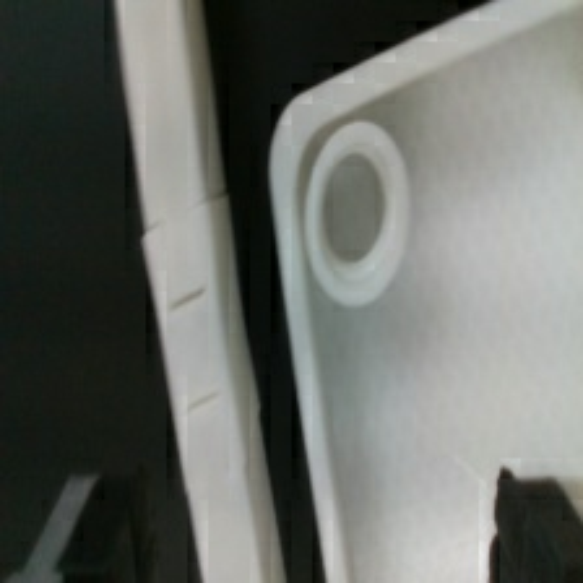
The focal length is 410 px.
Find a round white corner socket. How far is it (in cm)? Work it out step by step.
Position in the image: (360, 282)
Edge pixels: (305, 214), (407, 214)
Apparent size = 407 - 305 = 102 px
Real size ≈ 3.2 cm
Depth = focal length · real size / apparent size = 410 · 3.2 / 102 = 12.9 cm
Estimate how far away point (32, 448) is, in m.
0.18
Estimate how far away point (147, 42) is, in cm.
13.0
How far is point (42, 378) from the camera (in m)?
0.17
